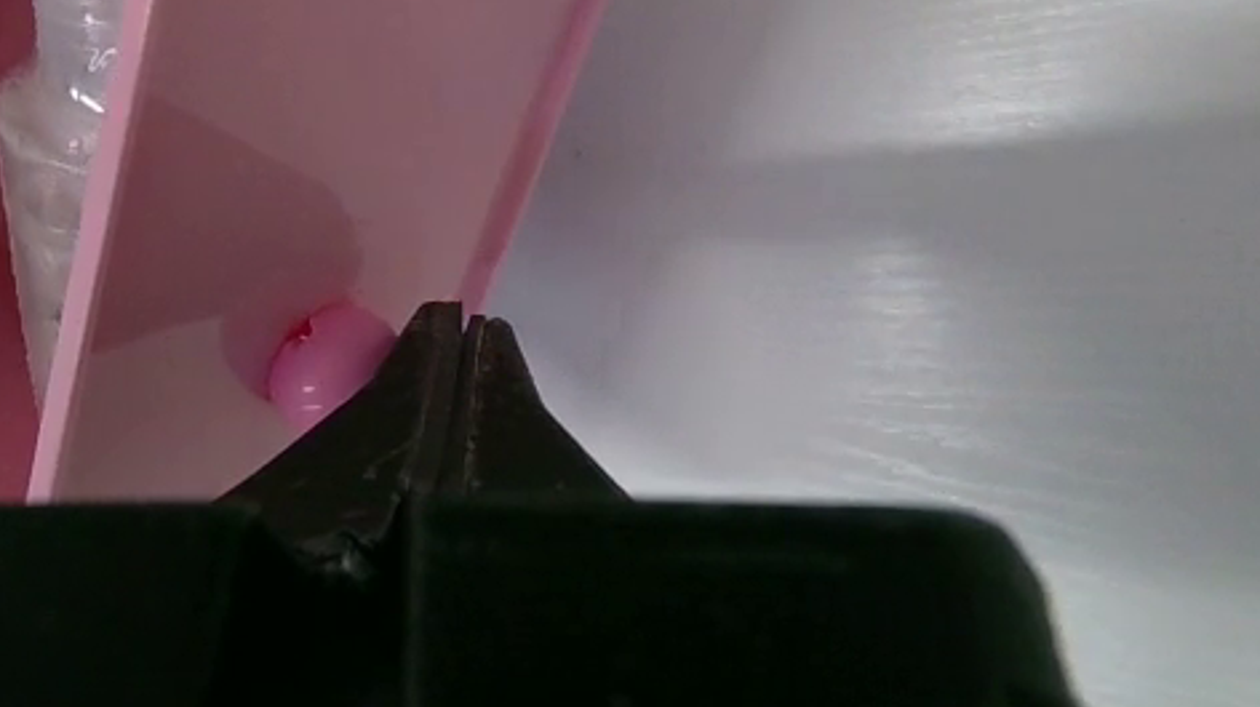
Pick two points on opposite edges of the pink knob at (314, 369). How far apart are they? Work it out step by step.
True span ~ 1.8 cm
Opposite edges: (273, 404), (377, 316)
Span in the image = sqrt((377 - 273)**2 + (404 - 316)**2) = 136 px
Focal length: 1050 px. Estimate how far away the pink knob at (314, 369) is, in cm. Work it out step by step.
Distance = focal length * true span / span in the image = 1050 * 1.8 / 136 = 13.9 cm
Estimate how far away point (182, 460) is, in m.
0.137
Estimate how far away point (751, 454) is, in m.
0.235
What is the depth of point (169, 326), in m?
0.120
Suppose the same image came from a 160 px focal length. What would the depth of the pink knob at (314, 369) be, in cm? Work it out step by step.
Distance = focal length * true span / span in the image = 160 * 1.8 / 136 = 2.1 cm
